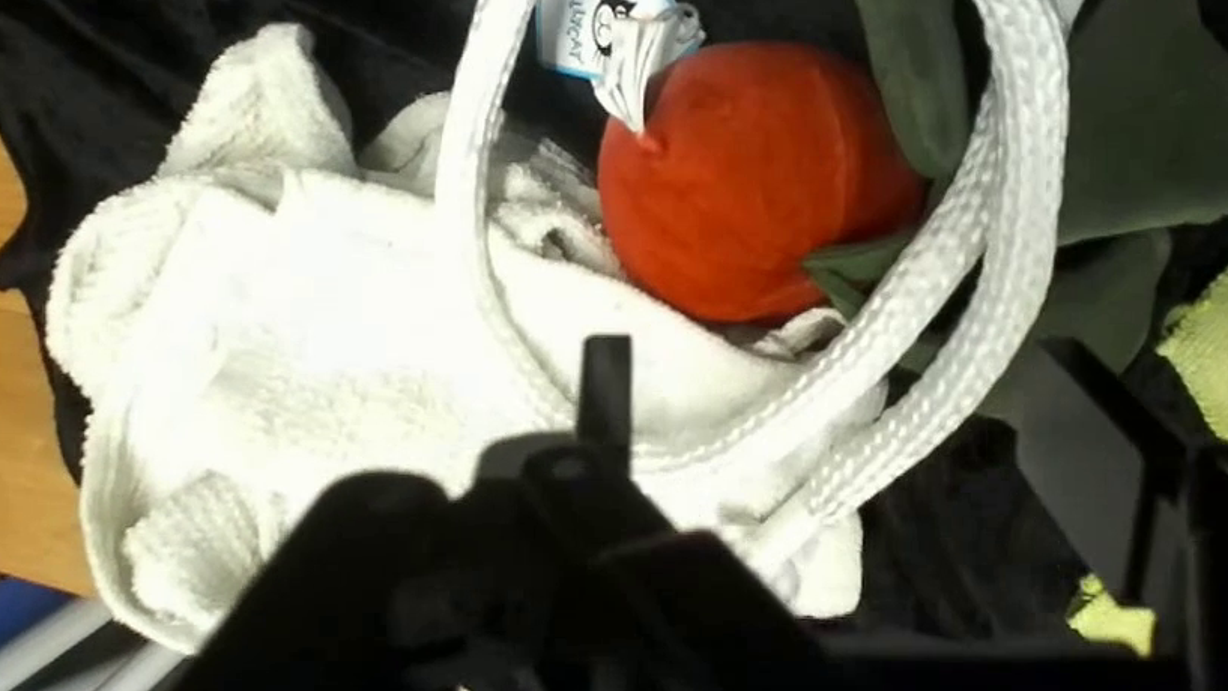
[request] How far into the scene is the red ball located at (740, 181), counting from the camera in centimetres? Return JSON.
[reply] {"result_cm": 25.2}
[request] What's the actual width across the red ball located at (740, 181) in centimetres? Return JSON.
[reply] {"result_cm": 7.2}
